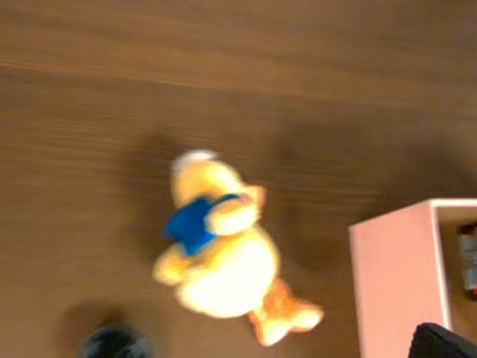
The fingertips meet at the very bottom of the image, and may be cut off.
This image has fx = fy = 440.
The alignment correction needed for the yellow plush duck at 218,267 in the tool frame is 0.9 cm right and 9.8 cm down.
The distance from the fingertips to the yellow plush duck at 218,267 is 19.4 cm.
